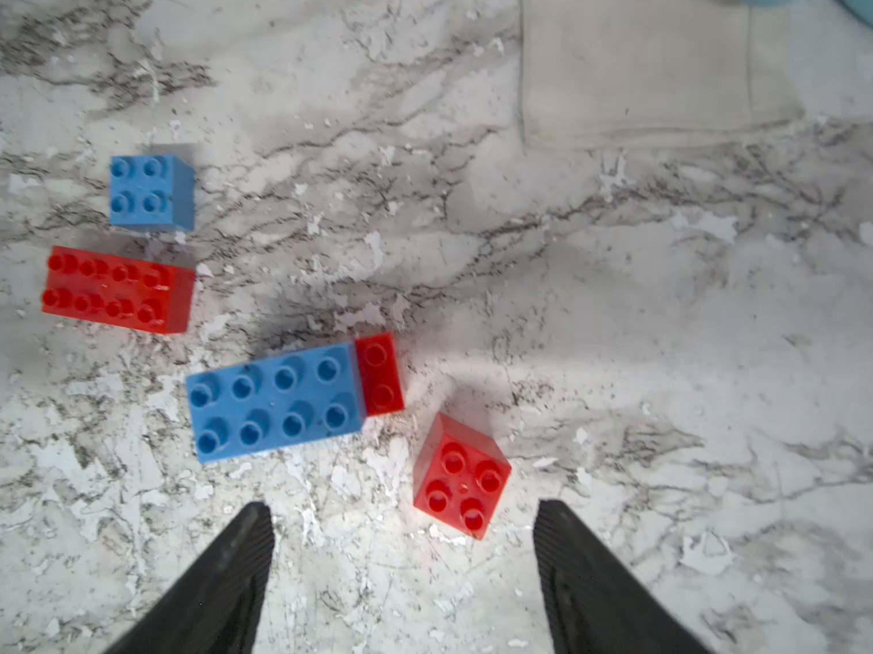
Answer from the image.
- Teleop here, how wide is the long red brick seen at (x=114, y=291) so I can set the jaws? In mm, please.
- 31 mm.
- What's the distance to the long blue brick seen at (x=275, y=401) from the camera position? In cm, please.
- 14.5 cm.
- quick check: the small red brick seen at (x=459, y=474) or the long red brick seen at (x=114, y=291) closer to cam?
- The small red brick.
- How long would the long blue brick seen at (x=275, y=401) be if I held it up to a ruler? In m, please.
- 0.065 m.
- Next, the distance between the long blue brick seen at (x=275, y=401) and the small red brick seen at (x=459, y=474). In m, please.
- 0.078 m.
